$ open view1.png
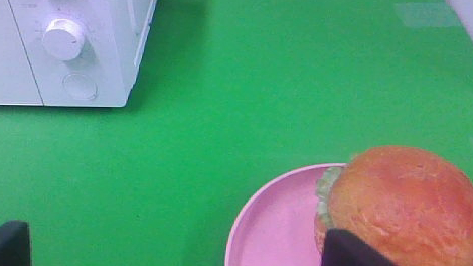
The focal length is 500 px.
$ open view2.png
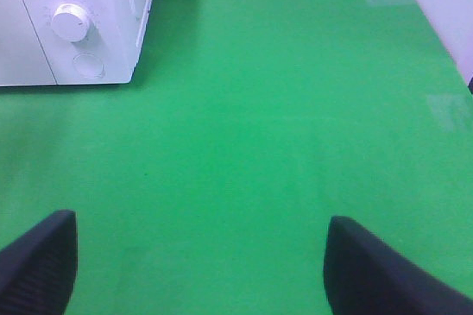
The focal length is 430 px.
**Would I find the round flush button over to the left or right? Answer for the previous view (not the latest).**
left

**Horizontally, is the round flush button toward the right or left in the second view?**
left

